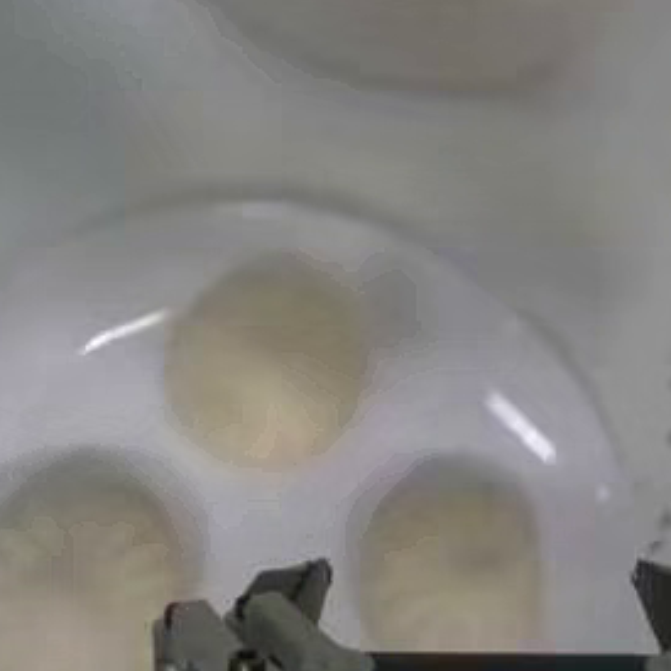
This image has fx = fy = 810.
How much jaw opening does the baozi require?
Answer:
83 millimetres.
